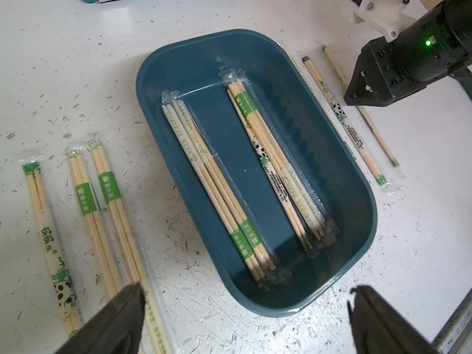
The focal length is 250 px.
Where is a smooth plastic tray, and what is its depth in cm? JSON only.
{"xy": [184, 66], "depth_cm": 26.2}
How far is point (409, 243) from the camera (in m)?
0.31
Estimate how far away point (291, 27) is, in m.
0.39
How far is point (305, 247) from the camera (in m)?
0.27
